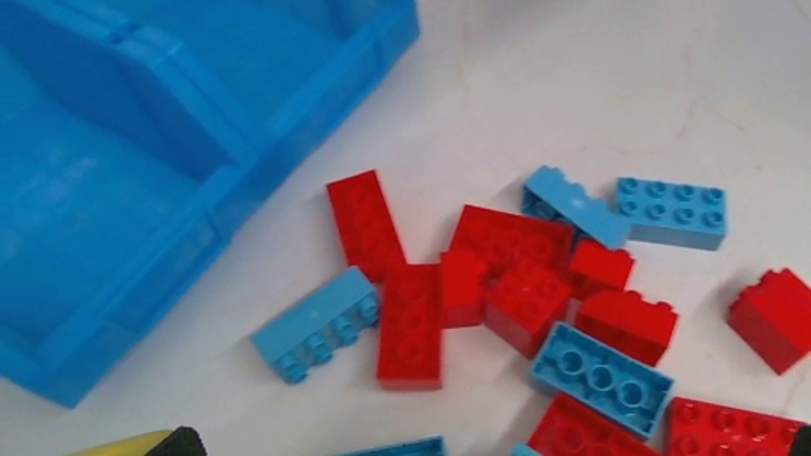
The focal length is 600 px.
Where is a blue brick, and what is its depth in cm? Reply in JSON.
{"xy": [577, 365], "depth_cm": 29.9}
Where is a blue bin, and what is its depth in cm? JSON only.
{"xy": [197, 21], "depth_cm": 45.6}
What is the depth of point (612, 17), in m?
0.454
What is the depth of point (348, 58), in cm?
35.9
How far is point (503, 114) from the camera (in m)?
0.407
